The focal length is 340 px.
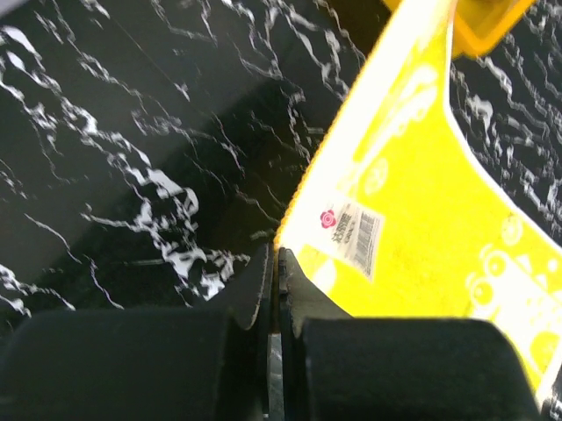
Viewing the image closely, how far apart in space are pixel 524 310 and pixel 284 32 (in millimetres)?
398

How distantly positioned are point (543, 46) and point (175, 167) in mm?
473

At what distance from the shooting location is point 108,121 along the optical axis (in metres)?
0.281

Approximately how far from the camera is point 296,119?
327 millimetres

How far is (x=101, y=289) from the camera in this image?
0.889 ft

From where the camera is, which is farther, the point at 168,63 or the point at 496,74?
the point at 496,74

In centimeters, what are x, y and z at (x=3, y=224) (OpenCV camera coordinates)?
(-21.1, 0.8, 25.6)

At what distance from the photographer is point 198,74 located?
305 mm

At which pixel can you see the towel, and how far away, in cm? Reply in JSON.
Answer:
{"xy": [412, 210], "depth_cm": 33.9}

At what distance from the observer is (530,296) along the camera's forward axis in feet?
1.270

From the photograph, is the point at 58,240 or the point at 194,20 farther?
the point at 194,20

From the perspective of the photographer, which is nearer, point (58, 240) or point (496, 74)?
point (58, 240)

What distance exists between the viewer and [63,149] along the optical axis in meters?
0.271

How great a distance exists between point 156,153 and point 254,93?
105 mm

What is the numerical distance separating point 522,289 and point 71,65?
503 millimetres

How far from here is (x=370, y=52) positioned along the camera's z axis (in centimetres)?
35.7

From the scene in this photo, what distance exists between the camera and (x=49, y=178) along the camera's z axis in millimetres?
267

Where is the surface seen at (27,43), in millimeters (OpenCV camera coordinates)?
(-202, -135, 269)
